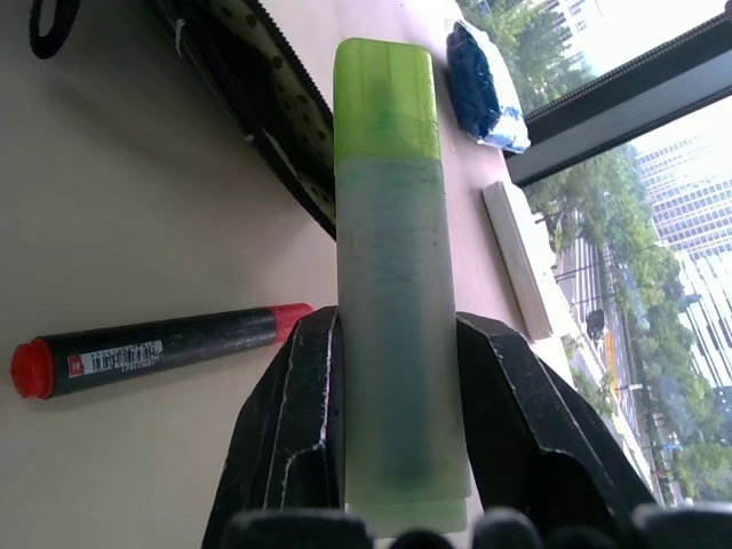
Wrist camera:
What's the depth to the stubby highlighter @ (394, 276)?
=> The stubby highlighter @ (394, 276) sits 88 millimetres from the camera.
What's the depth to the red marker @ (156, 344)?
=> The red marker @ (156, 344) sits 137 millimetres from the camera.
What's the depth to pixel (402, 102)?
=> Pixel (402, 102) sits 98 millimetres from the camera.
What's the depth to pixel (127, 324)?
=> Pixel (127, 324) sits 140 millimetres from the camera.
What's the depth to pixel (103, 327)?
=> Pixel (103, 327) sits 133 millimetres from the camera.
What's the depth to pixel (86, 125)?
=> Pixel (86, 125) sits 151 millimetres from the camera.
